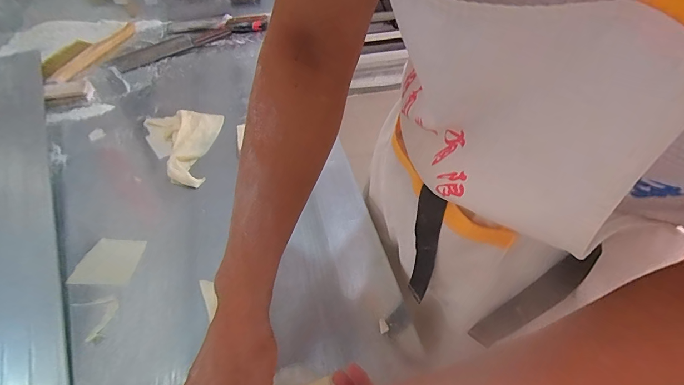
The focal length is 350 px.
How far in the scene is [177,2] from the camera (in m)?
1.182

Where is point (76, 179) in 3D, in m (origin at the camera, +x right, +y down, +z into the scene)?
(-0.495, -0.023, 0.654)

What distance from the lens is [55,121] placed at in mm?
749

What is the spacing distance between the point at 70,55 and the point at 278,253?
103.6 cm

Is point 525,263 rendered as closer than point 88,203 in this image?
Yes

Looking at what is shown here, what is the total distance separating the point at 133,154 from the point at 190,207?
0.227 meters

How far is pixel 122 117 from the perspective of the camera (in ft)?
2.584

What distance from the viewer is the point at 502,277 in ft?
1.253

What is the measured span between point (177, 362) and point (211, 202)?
260 mm

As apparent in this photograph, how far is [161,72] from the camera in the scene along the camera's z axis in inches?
36.76

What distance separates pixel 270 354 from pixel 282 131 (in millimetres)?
198

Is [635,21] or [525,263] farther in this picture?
[525,263]

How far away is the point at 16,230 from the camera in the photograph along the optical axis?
0.599 metres

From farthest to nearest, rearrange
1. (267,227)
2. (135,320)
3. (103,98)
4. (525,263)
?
(103,98)
(135,320)
(525,263)
(267,227)

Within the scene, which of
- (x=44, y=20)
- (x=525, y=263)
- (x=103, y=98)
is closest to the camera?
(x=525, y=263)

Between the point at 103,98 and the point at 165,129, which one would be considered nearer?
the point at 165,129

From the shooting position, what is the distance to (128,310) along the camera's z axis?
486 millimetres

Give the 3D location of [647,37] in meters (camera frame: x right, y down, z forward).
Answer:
(0.103, -0.052, 0.118)

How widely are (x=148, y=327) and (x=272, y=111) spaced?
36.5 centimetres

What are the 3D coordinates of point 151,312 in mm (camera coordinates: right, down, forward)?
(-267, 169, 492)

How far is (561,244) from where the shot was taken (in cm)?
20.8

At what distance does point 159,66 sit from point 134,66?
0.217ft

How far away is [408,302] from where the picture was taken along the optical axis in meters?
0.543
